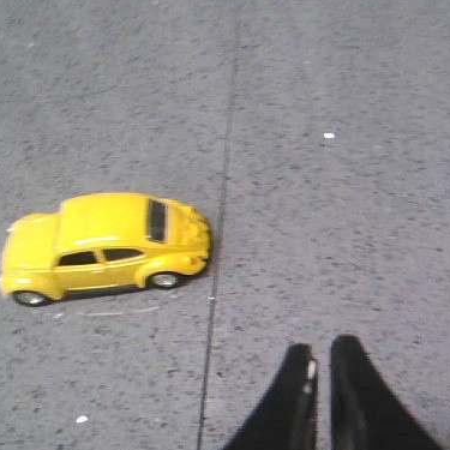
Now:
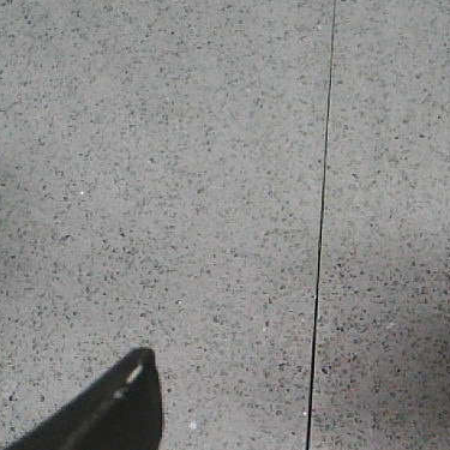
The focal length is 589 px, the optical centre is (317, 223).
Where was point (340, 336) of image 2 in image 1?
[237, 335]
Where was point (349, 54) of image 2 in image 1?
[251, 85]
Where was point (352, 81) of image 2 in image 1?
[254, 105]
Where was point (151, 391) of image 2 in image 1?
on the gripper
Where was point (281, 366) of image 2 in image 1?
[168, 373]
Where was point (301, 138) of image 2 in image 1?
[202, 155]
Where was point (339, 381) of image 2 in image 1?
[234, 382]
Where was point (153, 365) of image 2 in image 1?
on the gripper
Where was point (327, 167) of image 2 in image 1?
[227, 177]
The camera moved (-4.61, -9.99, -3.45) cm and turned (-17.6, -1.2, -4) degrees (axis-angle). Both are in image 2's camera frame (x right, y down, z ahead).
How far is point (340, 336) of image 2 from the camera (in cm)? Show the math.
Same point in image 1: (237, 335)
Lens distortion: small
Without the rotation = (237, 335) rotated by (17.6, 1.2, 4) degrees = (249, 147)
Disparity in y = 147 - 336 = -189 px
Pixels from centre = 147 - 223 = -76 px
Depth = (focal length × move down - pixels from centre × move ahead) / disparity = (589 × (-9.99) - (-76) × (-3.45)) / (-189) = (-5884.11 - 262.2) / (-189) = -6146.31 / (-189) = 32.5 cm
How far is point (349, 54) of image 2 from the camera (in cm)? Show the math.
Same point in image 1: (251, 85)
Lens distortion: small
Without the rotation = (251, 85) rotated by (17.6, 1.2, 4) degrees = (274, -132)
Disparity in y = -132 - 54 = -186 px
Pixels from centre = -132 - 223 = -355 px
Depth = (focal length × move down - pixels from centre × move ahead) / disparity = (589 × (-9.99) - (-355) × (-3.45)) / (-186) = (-5884.11 - 1224.75) / (-186) = -7108.86 / (-186) = 38.2 cm
